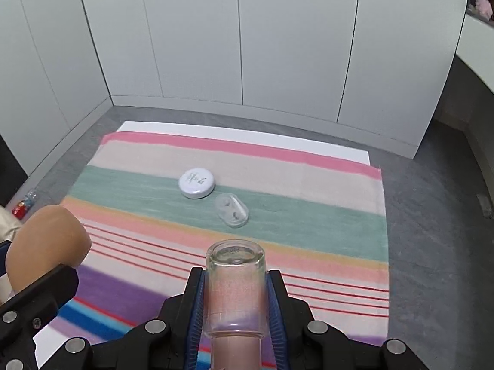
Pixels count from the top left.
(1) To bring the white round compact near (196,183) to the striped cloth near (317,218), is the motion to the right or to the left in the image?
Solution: right
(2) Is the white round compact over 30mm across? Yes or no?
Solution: yes
